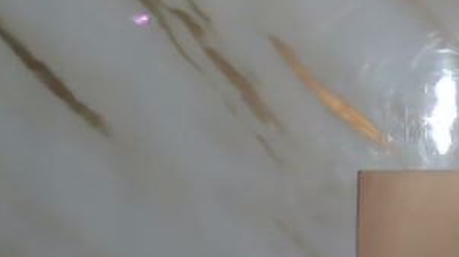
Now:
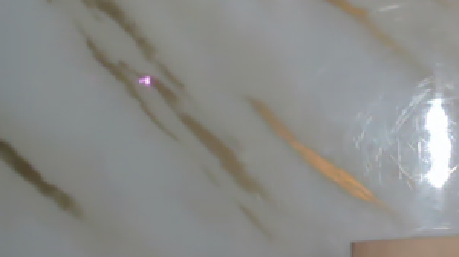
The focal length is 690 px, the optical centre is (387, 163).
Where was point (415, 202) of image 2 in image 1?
[418, 142]
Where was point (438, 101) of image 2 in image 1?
[447, 51]
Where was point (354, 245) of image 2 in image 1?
[360, 173]
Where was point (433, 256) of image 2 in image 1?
[432, 187]
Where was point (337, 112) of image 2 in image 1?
[352, 54]
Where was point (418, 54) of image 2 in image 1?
[431, 5]
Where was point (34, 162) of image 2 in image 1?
[68, 82]
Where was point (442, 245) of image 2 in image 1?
[441, 178]
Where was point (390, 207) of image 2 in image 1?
[396, 146]
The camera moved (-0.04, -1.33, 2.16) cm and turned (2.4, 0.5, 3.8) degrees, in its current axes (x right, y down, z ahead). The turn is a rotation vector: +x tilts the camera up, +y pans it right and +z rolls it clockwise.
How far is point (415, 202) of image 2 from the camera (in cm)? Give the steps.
Match in image 1: (418, 142)
Lens distortion: small
Without the rotation = (418, 142) rotated by (-2.4, -0.5, -3.8) degrees = (411, 169)
Shift in y = 169 - 202 = -33 px
Pixels from centre = 169 - 163 = 6 px
Depth = (focal length * move down - pixels from centre * move ahead) / shift = (690 * (-1.33) - 6 * 2.16) / (-33) = (-917.7 - 12.96) / (-33) = -930.66 / (-33) = 28.2 cm
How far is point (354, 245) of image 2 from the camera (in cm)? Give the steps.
Match in image 1: (360, 173)
Lens distortion: small
Without the rotation = (360, 173) rotated by (-2.4, -0.5, -3.8) degrees = (356, 204)
Shift in y = 204 - 245 = -41 px
Pixels from centre = 204 - 163 = 41 px
Depth = (focal length * move down - pixels from centre * move ahead) / shift = (690 * (-1.33) - 41 * 2.16) / (-41) = (-917.7 - 88.56) / (-41) = -1006.26 / (-41) = 24.5 cm
